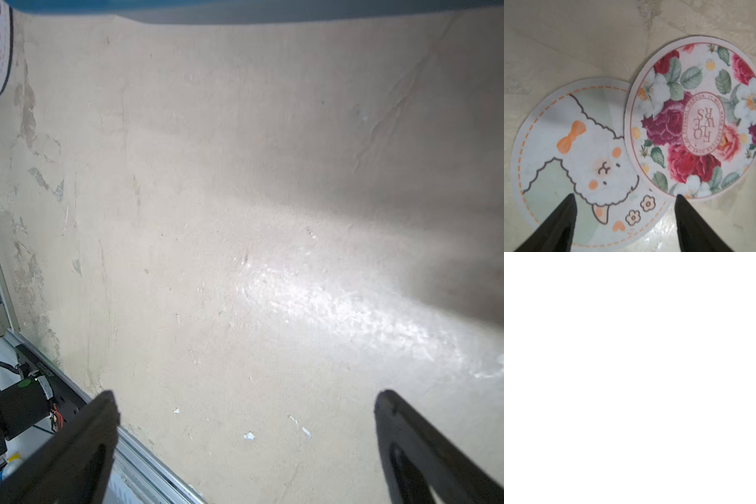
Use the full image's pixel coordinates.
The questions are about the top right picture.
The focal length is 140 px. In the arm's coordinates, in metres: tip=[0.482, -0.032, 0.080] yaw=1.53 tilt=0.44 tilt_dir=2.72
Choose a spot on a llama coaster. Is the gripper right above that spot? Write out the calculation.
Llama coaster: at (574, 157)
Spot straight below the gripper: (623, 169)
Offset right in the image: about -0.050 m
Offset up in the image: about 0.015 m
Image right, in the arm's axes = (cos(yaw), sin(yaw)) = (cos(1.53), sin(1.53)) = (0.041, 0.999)
Image up, in the arm's axes = (-sin(yaw), cos(yaw)) = (-0.999, 0.041)
Move = offset right * image right + offset up * image up = -0.050 * (0.041, 0.999) + 0.015 * (-0.999, 0.041) = (-0.017, -0.049) m
New position = tip + move = (0.482, -0.032) + (-0.017, -0.049) = (0.465, -0.081) m
Distance to move = sqrt((-0.017)^2 + (-0.049)^2) = 0.052 m
Lined up (within 0.02 m)? 0.052 >= 0.02, so no
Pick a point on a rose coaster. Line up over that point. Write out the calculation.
Rose coaster: at (695, 118)
Spot straight below the gripper: (623, 169)
Offset right in the image: about 0.081 m
Offset up in the image: about 0.051 m
Image right, in the arm's axes = (cos(yaw), sin(yaw)) = (cos(1.53), sin(1.53)) = (0.041, 0.999)
Image up, in the arm's axes = (-sin(yaw), cos(yaw)) = (-0.999, 0.041)
Move = offset right * image right + offset up * image up = 0.081 * (0.041, 0.999) + 0.051 * (-0.999, 0.041) = (-0.048, 0.083) m
New position = tip + move = (0.482, -0.032) + (-0.048, 0.083) = (0.434, 0.051) m
Distance to move = sqrt((-0.048)^2 + 0.083^2) = 0.096 m
Already lined up (within 0.02 m)? 0.096 >= 0.02, so no
